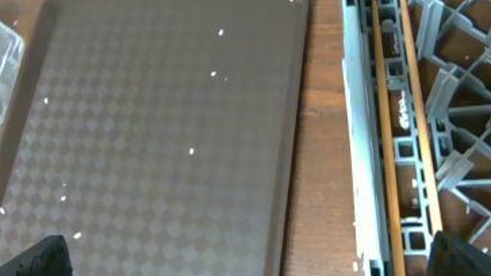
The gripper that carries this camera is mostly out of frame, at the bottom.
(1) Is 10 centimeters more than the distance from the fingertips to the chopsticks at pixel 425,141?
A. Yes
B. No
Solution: B. No
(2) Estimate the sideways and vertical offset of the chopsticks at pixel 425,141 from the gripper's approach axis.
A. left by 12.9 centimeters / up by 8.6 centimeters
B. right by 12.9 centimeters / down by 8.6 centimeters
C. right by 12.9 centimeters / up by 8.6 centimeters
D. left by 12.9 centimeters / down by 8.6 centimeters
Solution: B. right by 12.9 centimeters / down by 8.6 centimeters
